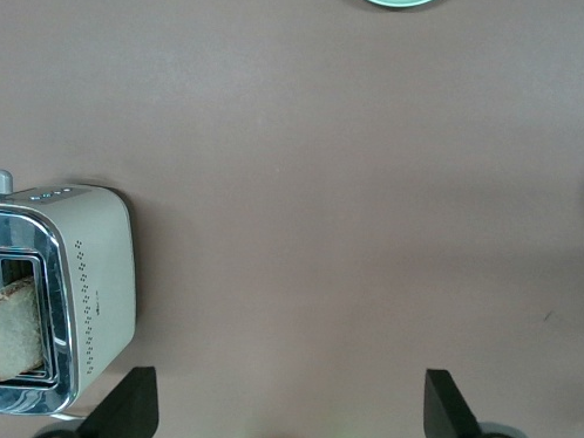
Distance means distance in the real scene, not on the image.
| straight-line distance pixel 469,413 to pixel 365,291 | 54.0 cm. |
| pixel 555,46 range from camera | 55.8 cm. |
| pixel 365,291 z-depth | 65.4 cm. |
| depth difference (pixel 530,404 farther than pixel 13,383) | 12.5 cm. |
